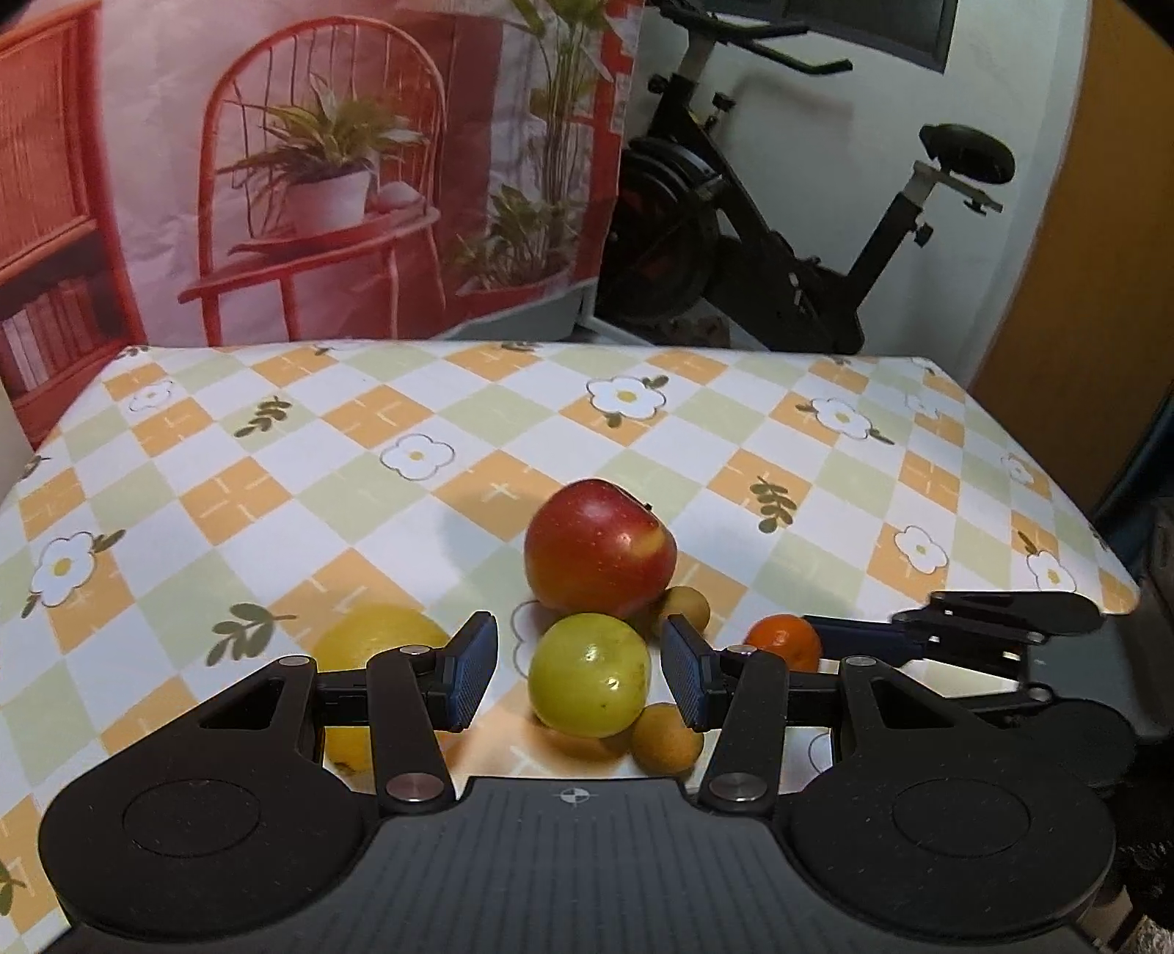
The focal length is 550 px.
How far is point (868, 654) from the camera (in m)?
0.198
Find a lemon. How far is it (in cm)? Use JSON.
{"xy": [376, 627], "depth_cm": 17.1}
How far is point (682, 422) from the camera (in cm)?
36.9
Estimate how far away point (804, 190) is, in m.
1.156
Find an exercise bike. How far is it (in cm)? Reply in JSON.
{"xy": [670, 256], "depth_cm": 122.9}
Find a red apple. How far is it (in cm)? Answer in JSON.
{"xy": [601, 551], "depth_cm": 20.3}
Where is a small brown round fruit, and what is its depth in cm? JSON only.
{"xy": [666, 746], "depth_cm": 18.2}
